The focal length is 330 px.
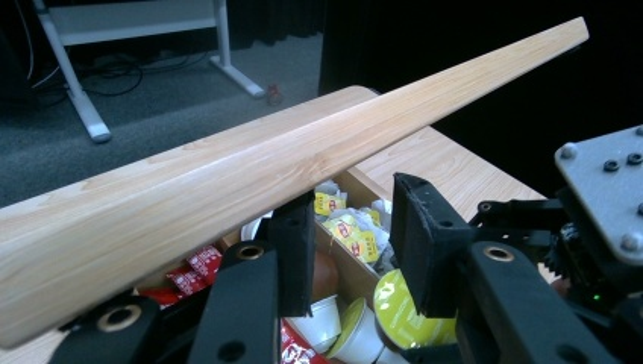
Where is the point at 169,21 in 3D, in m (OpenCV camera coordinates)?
(-0.739, -0.777, 1.583)

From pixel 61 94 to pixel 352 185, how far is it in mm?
1817

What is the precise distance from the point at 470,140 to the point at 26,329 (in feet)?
3.37

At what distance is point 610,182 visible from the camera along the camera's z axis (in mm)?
121

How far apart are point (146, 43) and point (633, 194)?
89.37 inches

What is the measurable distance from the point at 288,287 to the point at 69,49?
2205 mm

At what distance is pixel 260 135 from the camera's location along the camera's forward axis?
0.47 metres

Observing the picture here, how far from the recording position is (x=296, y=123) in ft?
1.65

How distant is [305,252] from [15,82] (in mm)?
1907

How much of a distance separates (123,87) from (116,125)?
1.109ft

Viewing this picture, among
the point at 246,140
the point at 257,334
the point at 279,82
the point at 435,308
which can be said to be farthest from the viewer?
the point at 279,82

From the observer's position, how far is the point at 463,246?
74 millimetres

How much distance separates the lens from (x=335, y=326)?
0.812ft

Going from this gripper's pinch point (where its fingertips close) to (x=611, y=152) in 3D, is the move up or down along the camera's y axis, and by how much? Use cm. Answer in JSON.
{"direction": "up", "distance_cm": 1.9}

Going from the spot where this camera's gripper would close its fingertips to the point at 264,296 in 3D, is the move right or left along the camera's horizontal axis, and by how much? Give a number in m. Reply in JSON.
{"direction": "left", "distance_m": 0.020}

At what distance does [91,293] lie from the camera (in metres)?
0.06

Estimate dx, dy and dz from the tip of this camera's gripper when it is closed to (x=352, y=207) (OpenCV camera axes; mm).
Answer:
(22, 18, 225)

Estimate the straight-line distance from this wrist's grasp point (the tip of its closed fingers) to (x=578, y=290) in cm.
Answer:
12.6

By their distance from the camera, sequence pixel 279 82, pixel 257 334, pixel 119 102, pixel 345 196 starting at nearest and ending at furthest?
pixel 257 334 → pixel 345 196 → pixel 119 102 → pixel 279 82

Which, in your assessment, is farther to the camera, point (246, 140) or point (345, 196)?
point (246, 140)

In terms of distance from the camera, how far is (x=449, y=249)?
74 millimetres

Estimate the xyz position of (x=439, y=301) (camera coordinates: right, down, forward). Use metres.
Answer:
(0.028, 0.028, 0.078)

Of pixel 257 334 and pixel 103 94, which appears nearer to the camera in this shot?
pixel 257 334

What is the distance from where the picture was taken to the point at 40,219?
0.33m

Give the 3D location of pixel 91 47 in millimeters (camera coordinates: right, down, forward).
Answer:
(-1248, -731, 1771)

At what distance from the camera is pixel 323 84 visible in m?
1.41

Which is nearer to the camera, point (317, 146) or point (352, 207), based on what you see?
point (317, 146)
